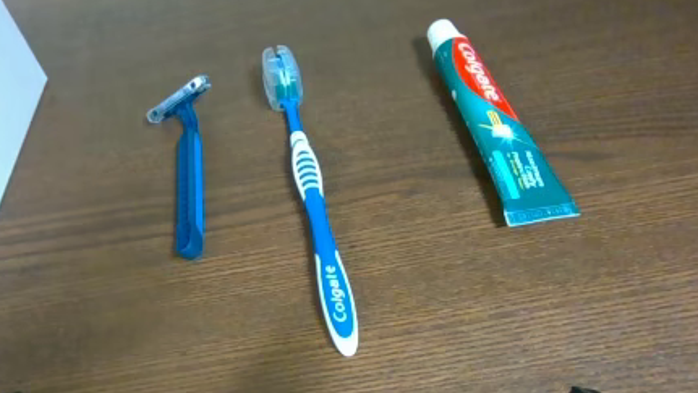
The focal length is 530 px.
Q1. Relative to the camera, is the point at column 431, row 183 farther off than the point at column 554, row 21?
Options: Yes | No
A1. No

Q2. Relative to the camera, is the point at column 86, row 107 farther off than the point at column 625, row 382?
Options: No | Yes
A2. Yes

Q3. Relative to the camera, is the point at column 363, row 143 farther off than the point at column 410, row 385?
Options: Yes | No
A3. Yes

